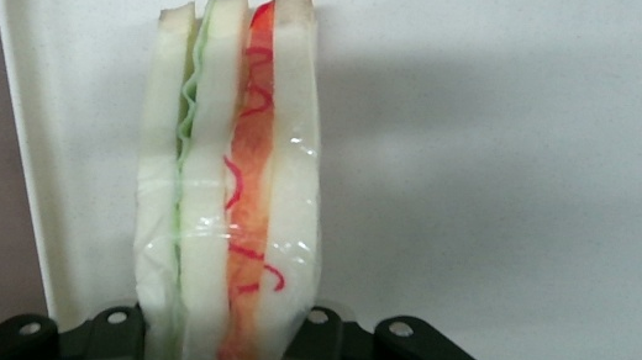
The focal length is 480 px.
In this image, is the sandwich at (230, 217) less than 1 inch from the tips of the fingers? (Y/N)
N
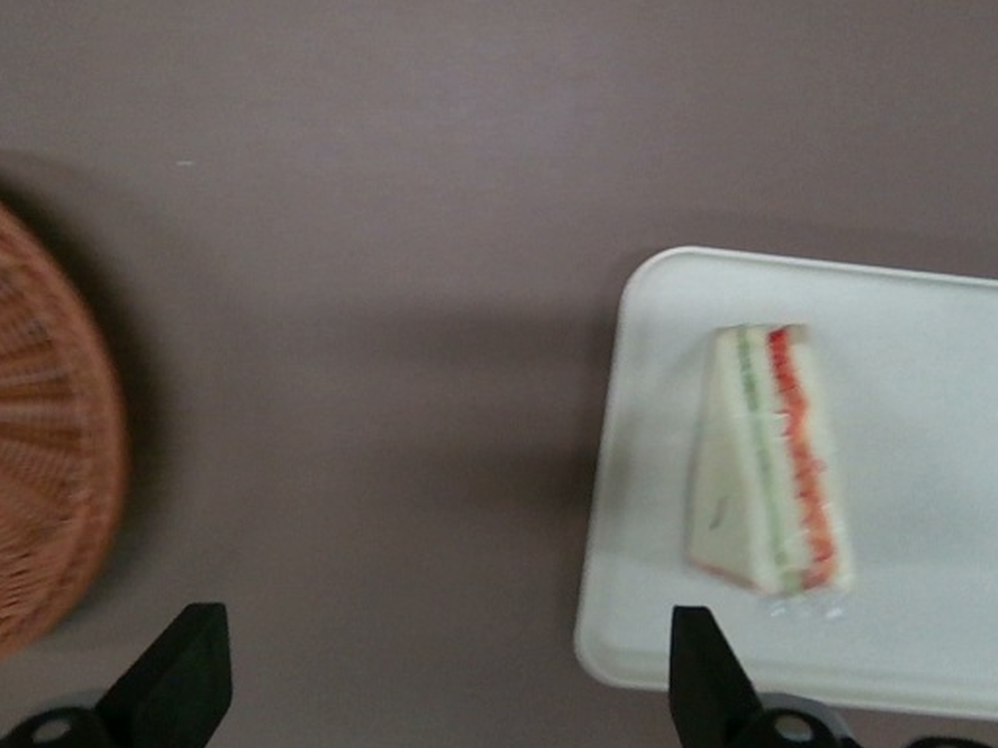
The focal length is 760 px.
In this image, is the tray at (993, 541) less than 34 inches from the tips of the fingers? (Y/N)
Y
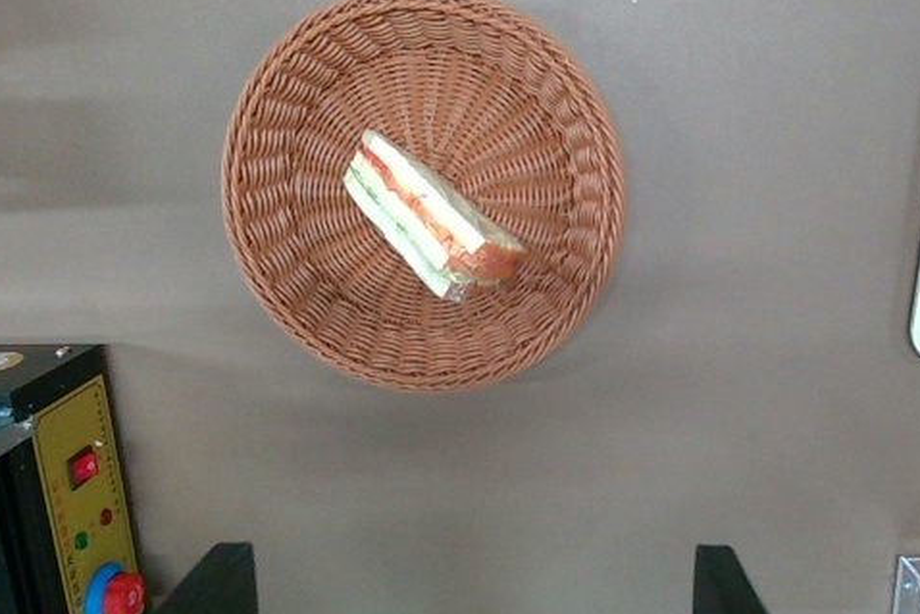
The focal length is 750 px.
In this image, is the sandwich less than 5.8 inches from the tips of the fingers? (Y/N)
N
